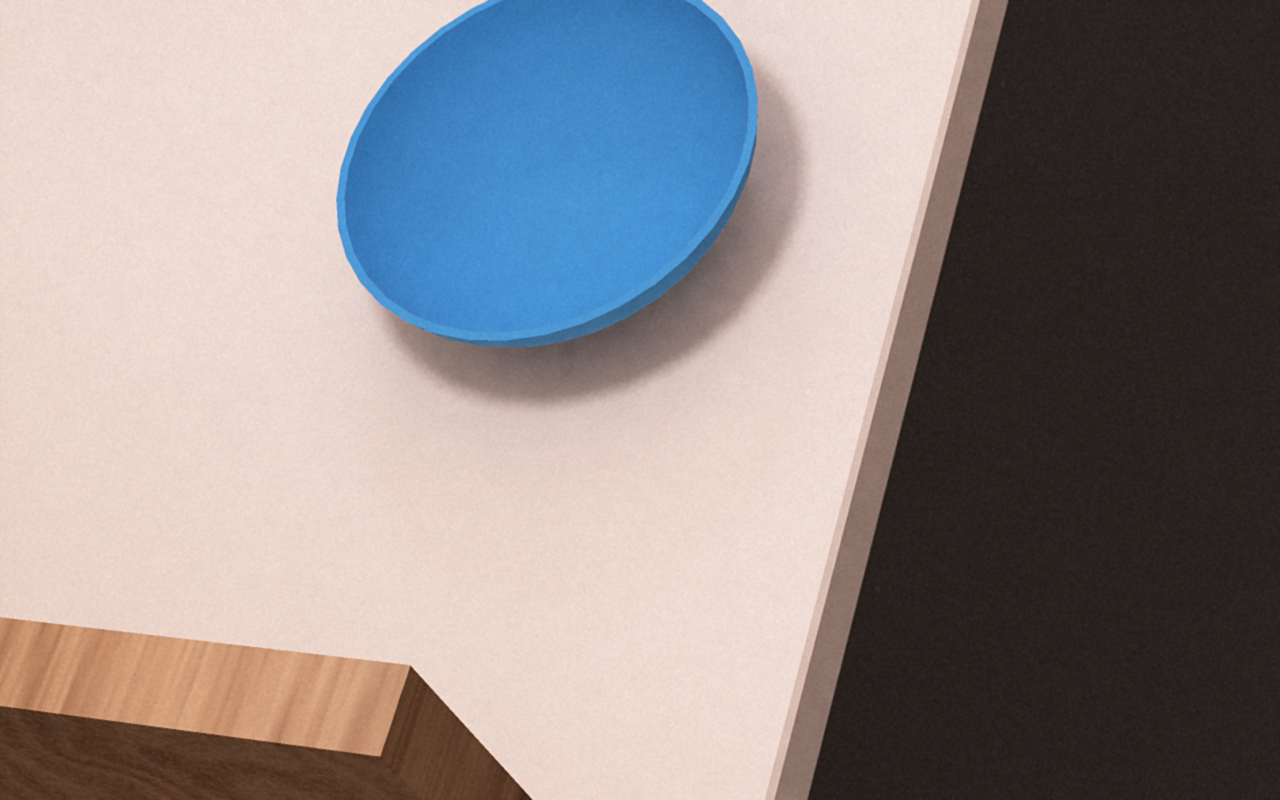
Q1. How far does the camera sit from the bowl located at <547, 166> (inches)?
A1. 35.5 in

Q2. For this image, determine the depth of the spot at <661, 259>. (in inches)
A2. 34.0 in

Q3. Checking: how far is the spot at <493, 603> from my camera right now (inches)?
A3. 32.4 in

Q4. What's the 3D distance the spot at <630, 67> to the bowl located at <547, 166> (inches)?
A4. 1.7 in

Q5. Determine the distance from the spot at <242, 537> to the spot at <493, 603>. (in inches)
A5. 3.8 in

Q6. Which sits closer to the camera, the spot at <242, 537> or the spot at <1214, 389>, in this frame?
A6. the spot at <242, 537>

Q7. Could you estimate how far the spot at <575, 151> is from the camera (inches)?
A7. 35.5 in

